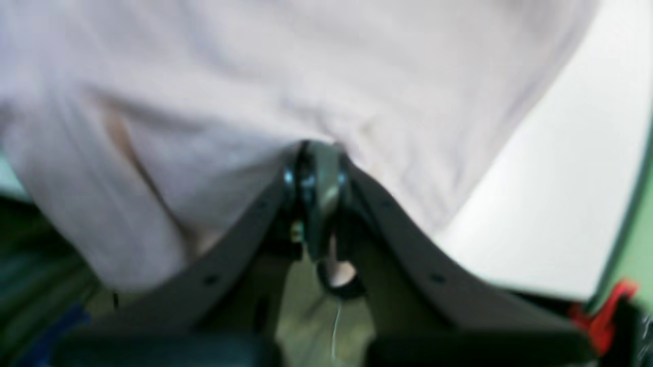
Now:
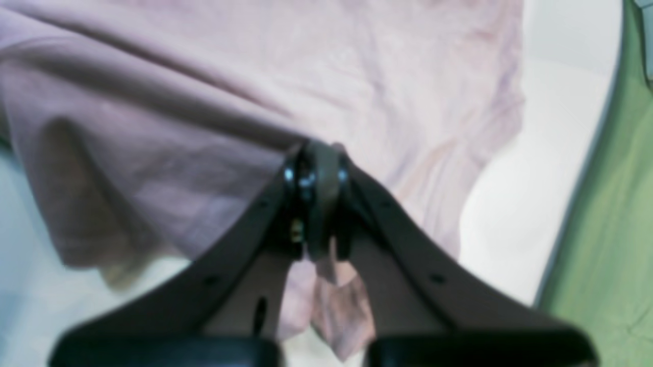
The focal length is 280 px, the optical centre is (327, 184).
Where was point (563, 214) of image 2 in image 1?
out of view
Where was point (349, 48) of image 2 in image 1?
out of view
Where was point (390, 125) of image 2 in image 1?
out of view
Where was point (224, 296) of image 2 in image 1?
on the gripper
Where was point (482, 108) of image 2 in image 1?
out of view
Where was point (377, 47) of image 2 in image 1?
out of view
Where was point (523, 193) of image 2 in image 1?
out of view
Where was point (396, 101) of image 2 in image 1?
out of view
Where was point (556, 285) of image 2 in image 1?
out of view
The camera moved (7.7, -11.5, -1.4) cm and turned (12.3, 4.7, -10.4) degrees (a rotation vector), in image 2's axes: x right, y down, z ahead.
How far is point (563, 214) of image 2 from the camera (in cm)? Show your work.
In image 1: out of view, so can't triangulate
Depth ≈ 23.3 cm
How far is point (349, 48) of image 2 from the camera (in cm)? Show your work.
In image 1: out of view, so can't triangulate
Depth ≈ 18.5 cm
